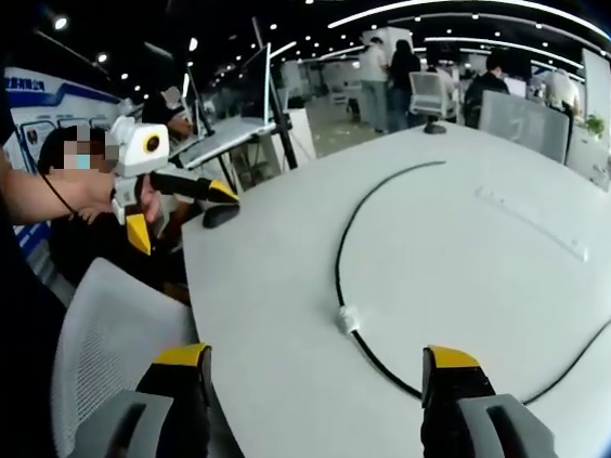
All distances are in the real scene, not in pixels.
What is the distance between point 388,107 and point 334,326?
3593mm

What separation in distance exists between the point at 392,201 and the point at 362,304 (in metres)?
0.243

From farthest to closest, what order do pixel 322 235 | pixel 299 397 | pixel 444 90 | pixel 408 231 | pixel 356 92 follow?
pixel 356 92 → pixel 444 90 → pixel 322 235 → pixel 408 231 → pixel 299 397

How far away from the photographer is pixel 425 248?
1.031 feet

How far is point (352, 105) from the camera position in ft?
13.004

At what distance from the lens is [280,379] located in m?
0.209

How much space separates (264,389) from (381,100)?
3.778 m

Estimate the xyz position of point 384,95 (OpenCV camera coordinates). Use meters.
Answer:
(1.187, -2.053, 2.942)

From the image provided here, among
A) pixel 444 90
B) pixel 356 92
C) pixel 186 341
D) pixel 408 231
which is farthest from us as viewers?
pixel 356 92

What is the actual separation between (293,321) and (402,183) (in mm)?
382

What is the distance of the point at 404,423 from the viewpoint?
0.140m

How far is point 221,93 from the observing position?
3952mm

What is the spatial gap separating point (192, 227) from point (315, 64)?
558.5cm

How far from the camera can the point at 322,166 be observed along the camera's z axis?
64.7 centimetres

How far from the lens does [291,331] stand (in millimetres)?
258

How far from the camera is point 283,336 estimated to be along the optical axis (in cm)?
25.5

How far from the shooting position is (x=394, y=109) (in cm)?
289.6

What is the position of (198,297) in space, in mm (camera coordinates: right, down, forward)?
(-176, 110, 336)

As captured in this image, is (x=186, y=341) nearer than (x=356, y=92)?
Yes

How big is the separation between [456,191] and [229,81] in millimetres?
5013

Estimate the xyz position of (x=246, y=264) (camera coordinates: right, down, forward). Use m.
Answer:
(-0.100, 0.060, 0.375)

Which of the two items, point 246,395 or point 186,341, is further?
point 186,341

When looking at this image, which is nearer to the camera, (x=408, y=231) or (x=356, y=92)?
(x=408, y=231)
